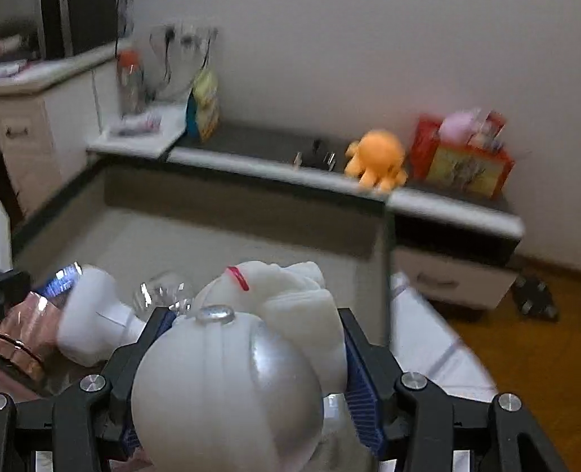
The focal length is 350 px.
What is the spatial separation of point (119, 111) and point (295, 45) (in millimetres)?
691

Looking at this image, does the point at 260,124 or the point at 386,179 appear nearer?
the point at 386,179

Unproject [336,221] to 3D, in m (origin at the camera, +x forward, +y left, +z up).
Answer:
(0.301, -0.040, 0.012)

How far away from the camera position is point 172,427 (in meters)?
0.063

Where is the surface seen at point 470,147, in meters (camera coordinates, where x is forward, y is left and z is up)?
(0.968, -0.574, 0.270)

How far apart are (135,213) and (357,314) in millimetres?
225

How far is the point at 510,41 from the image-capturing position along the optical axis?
886 millimetres

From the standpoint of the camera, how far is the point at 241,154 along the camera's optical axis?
3.484 feet

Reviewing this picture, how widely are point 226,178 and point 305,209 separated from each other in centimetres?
7.5

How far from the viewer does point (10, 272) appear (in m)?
0.120

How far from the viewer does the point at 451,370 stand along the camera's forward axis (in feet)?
0.724

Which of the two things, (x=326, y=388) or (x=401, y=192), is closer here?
(x=326, y=388)

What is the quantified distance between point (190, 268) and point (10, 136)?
1034mm

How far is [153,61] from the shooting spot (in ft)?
3.720

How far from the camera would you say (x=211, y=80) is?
1130mm

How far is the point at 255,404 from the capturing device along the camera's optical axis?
0.067 m

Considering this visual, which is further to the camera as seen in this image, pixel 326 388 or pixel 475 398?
pixel 475 398

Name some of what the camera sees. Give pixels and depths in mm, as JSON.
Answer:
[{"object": "white rounded plastic figurine", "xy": [229, 401], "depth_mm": 66}]
